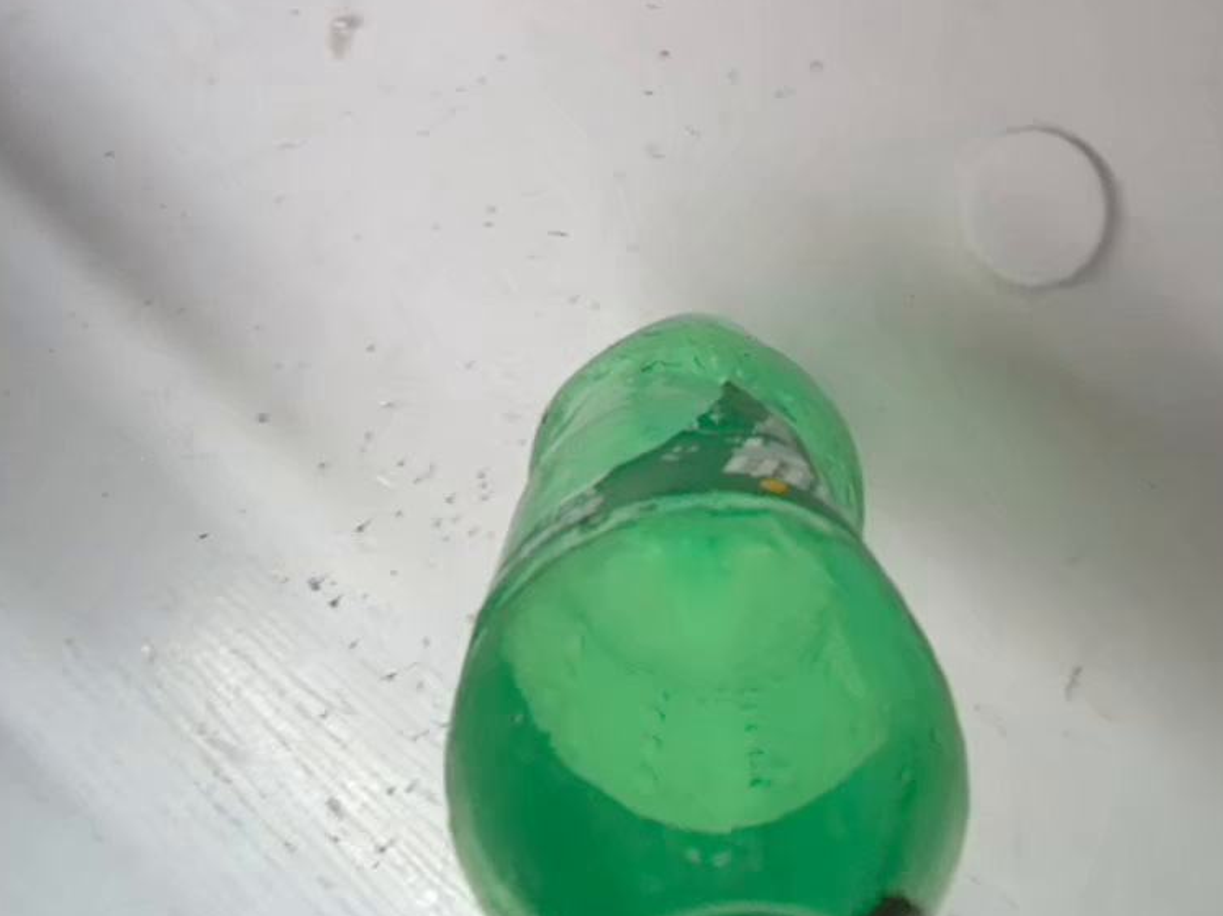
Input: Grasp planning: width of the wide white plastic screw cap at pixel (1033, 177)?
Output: It's about 4.0 cm across.
